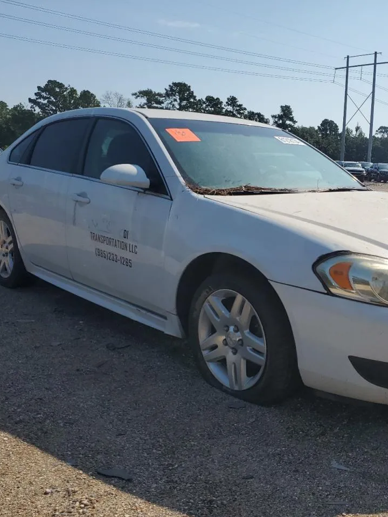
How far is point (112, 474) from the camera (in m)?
2.275
